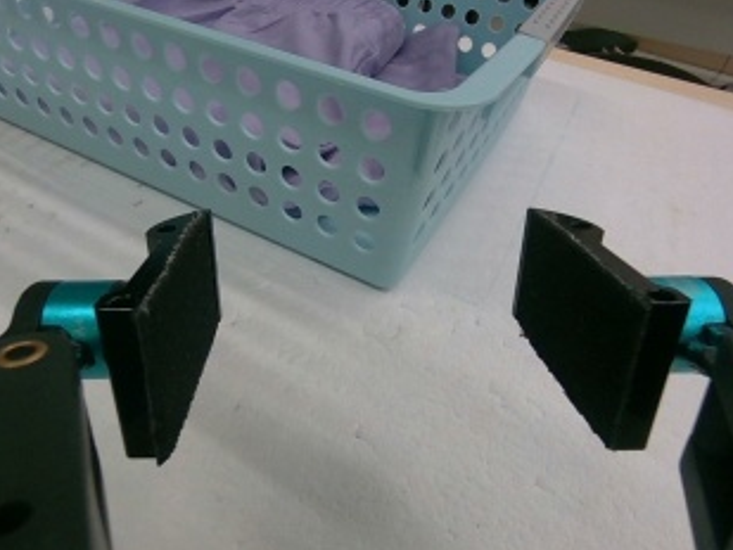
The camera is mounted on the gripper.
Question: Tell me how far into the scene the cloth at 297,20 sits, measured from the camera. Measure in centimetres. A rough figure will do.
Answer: 29

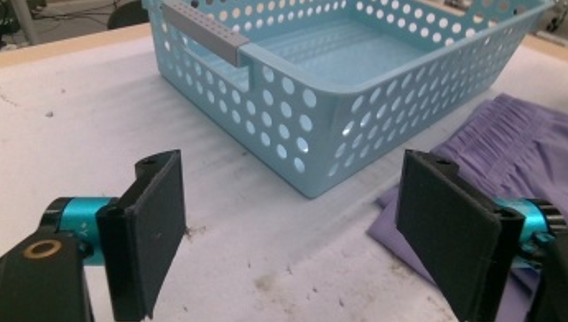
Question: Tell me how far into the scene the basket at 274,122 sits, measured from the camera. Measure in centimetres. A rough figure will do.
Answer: 21

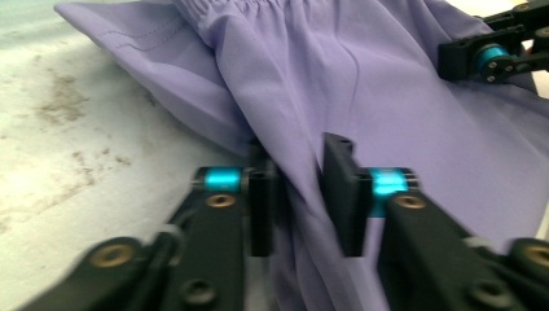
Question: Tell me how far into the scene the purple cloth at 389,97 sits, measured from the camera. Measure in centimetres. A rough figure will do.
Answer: 13

